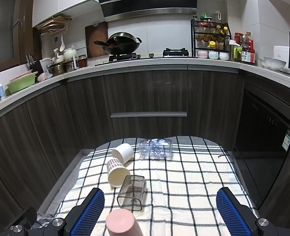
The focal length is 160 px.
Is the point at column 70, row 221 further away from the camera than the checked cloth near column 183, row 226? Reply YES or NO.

NO.

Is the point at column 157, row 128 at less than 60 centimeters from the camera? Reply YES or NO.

NO.

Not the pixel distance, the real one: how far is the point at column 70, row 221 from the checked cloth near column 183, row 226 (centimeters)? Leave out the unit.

35.4

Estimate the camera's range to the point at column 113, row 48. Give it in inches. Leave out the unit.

48.6

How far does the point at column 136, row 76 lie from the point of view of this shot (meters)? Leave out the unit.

1.113

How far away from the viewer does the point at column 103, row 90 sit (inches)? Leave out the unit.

47.2

